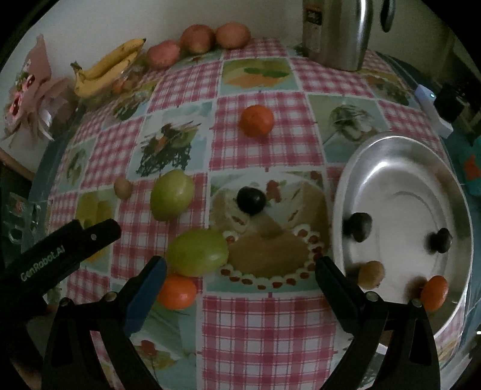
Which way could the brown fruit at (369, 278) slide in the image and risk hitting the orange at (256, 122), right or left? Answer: left
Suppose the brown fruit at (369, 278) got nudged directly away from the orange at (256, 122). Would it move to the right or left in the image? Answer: right
